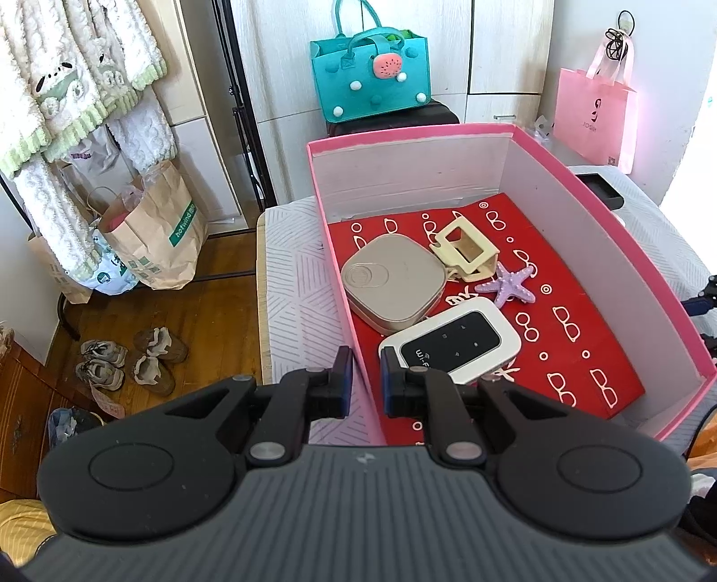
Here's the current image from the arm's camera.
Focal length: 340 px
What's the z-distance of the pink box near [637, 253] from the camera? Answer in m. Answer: 0.173 metres
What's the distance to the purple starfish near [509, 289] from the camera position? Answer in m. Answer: 0.252 metres
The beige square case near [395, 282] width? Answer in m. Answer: 0.075 metres
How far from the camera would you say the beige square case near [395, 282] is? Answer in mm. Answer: 253 millimetres
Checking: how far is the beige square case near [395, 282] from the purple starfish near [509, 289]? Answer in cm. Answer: 9.4 centimetres
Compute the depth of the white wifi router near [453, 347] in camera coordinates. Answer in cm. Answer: 22.6 centimetres
